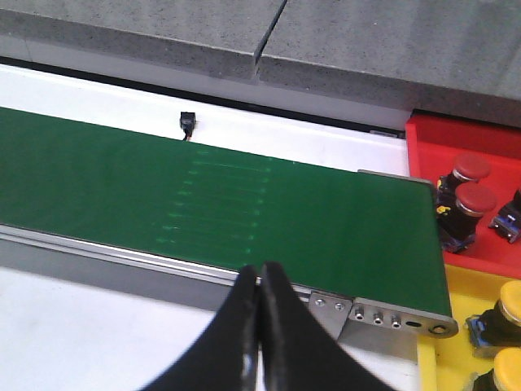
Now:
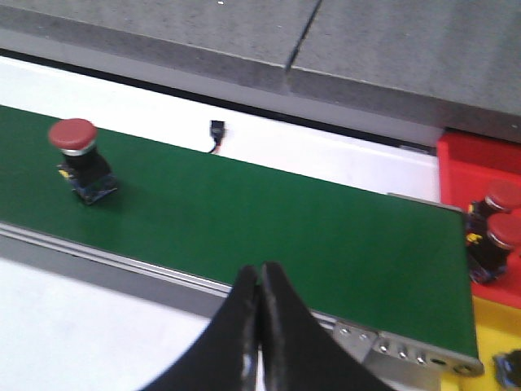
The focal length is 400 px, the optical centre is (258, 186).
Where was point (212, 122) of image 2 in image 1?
[182, 114]
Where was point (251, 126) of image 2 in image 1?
[223, 117]
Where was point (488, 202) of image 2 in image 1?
[456, 174]
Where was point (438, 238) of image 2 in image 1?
[409, 209]
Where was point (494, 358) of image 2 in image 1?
[468, 320]
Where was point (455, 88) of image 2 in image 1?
[420, 70]
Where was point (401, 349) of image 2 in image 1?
[377, 315]
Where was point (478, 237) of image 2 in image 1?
[447, 209]
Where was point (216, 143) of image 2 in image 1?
[187, 134]
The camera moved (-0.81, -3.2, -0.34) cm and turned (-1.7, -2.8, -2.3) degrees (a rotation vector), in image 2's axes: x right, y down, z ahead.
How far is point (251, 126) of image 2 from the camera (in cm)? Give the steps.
Match in image 1: (223, 117)
Lens distortion: small
Corrected for the turn = (223, 117) rotated by (1.7, 2.8, 2.3) degrees = (246, 104)
Disparity in y = 104 - 126 = -22 px
Pixels from centre = 104 - 186 = -82 px
Depth = (focal length * move down - pixels from centre * move ahead) / disparity = (400 * (-3.2) - (-82) * (-0.34)) / (-22) = (-1280 - 27.88) / (-22) = -1307.88 / (-22) = 59.4 cm
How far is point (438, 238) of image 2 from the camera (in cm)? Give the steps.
Match in image 1: (409, 209)
Lens distortion: small
Corrected for the turn = (409, 209) rotated by (1.7, 2.8, 2.3) degrees = (431, 204)
Disparity in y = 204 - 238 = -34 px
Pixels from centre = 204 - 186 = 18 px
Depth = (focal length * move down - pixels from centre * move ahead) / disparity = (400 * (-3.2) - 18 * (-0.34)) / (-34) = (-1280 - (-6.12)) / (-34) = -1273.88 / (-34) = 37.5 cm
